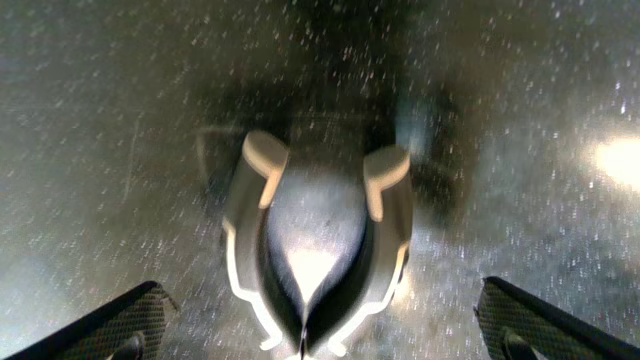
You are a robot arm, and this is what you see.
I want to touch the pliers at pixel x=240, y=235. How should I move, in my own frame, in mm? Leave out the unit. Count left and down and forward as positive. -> +24, -14, +12
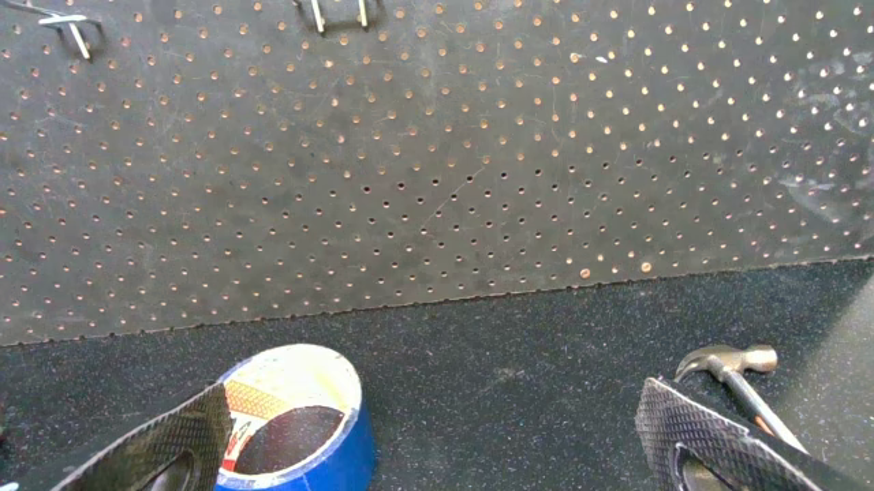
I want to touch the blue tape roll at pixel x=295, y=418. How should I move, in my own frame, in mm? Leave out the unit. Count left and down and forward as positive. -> +92, +157, +126
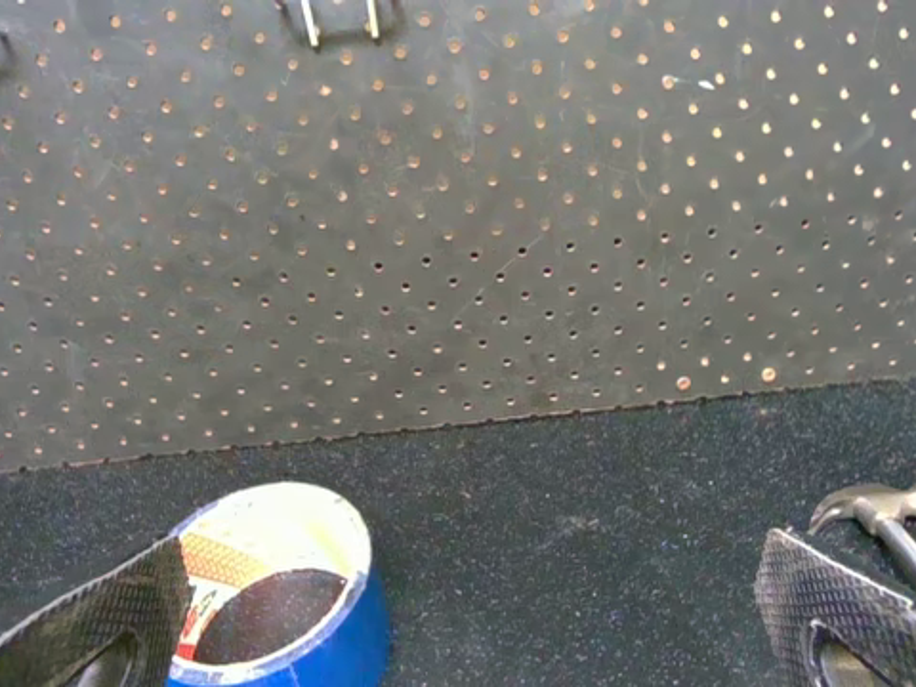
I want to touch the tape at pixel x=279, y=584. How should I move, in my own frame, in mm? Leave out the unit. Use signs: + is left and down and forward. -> +92, +158, +126
